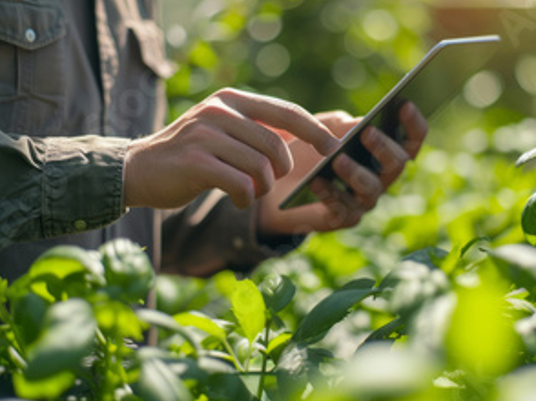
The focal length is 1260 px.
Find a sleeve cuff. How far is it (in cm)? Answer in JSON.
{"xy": [82, 183], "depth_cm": 93.3}
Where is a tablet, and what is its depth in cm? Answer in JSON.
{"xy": [414, 90], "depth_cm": 109.3}
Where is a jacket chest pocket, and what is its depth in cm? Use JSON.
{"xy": [17, 59], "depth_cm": 110.1}
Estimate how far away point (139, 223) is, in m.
1.285
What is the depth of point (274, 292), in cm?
76.5
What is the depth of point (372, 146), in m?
1.120
